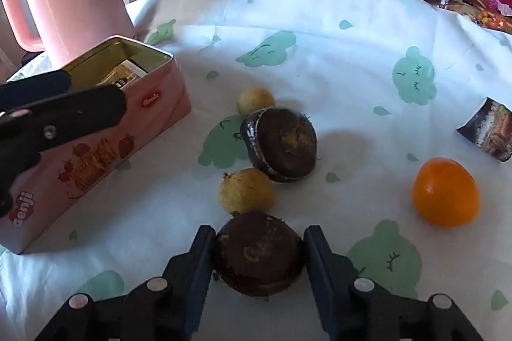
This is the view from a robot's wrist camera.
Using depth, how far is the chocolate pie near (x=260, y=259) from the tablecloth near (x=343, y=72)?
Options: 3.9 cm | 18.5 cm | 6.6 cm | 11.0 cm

18.5 cm

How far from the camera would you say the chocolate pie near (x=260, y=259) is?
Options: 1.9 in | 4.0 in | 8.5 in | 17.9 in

4.0 in

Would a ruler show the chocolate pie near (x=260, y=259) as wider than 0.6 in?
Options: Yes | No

Yes

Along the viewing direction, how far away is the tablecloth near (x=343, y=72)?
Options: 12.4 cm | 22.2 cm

22.2 cm

